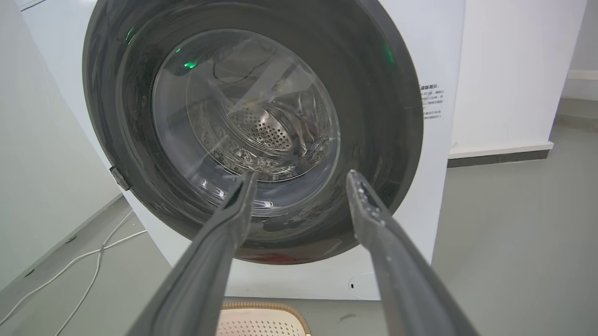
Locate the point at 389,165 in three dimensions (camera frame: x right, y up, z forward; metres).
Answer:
(0.123, -0.001, 0.302)

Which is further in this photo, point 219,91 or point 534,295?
point 534,295

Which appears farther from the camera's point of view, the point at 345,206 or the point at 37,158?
the point at 37,158

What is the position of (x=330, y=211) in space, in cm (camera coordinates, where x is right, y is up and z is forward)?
(5.6, -7.7, 37.8)

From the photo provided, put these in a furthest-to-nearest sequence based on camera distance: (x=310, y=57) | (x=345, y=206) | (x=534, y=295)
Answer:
1. (x=534, y=295)
2. (x=345, y=206)
3. (x=310, y=57)

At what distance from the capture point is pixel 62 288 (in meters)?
0.822

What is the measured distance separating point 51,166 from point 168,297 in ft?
4.417

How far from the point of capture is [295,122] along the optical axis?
38.2 centimetres

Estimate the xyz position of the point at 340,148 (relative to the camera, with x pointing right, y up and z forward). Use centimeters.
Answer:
(6.3, 2.3, 32.9)

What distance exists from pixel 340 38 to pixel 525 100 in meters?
0.937

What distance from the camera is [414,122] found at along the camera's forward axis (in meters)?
0.263

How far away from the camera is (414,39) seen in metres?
0.265

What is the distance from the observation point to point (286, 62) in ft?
1.033

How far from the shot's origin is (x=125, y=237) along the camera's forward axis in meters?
1.029

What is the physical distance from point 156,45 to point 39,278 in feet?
4.012

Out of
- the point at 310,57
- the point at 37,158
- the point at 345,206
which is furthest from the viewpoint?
the point at 37,158

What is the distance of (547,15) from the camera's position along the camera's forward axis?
2.097ft

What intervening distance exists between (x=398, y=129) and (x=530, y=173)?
3.051ft

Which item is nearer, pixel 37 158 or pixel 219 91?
pixel 219 91

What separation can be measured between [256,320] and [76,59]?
0.568 meters

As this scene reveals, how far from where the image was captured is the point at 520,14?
25.78 inches

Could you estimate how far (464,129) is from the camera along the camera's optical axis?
0.874 m

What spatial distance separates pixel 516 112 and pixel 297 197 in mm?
923
